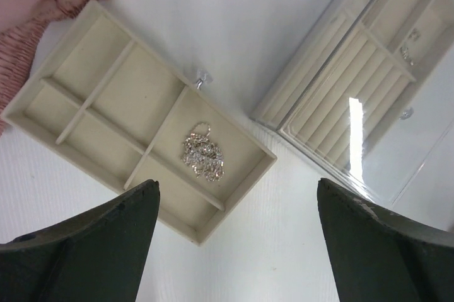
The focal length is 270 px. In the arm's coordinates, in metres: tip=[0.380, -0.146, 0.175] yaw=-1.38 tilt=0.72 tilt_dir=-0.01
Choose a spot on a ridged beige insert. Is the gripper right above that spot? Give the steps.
Ridged beige insert: pixel (341, 100)
Where the gripper would land: (213, 143)
Offset right in the picture ≈ 0.151 m
Offset up in the picture ≈ 0.045 m
Picture right, in the arm's axes = (cos(yaw), sin(yaw)) = (cos(-1.38), sin(-1.38)) = (0.190, -0.982)
Picture up, in the arm's axes = (-sin(yaw), cos(yaw)) = (0.982, 0.190)
Move = offset right * picture right + offset up * picture up = 0.151 * (0.190, -0.982) + 0.045 * (0.982, 0.190) = (0.073, -0.140) m
Target = tip + move = (0.380, -0.146) + (0.073, -0.140) = (0.453, -0.286) m
Distance to move = sqrt(0.073^2 + (-0.140)^2) = 0.158 m
Lined up (within 0.02 m)? 0.158 >= 0.02, so no
